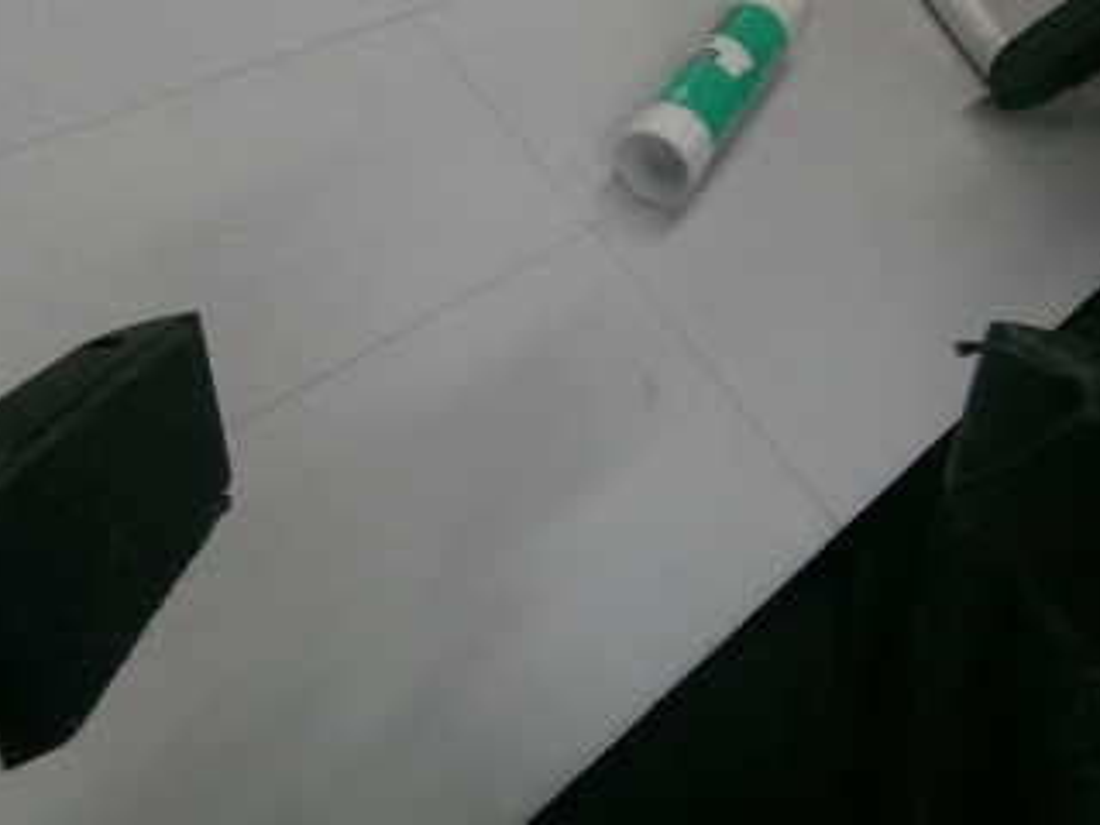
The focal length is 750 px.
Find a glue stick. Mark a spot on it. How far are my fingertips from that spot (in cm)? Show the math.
Where the fingertips would meet: at (569, 380), depth ~ 10.8 cm
Glue stick: at (678, 128), depth ~ 20.4 cm
Ahead = object depth - fingertip depth = 20.4 - 10.8 = 9.6 cm
Right of the fingertips ~ 3.4 cm
Down from the fingertips ~ -7.3 cm
Total distance = sqrt(ahead**2 + right**2 + down**2) = sqrt(9.6**2 + 3.4**2 + (-7.3)**2) = 12.5 cm
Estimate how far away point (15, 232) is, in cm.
17.6
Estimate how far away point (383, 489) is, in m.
0.172
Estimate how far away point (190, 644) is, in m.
0.151
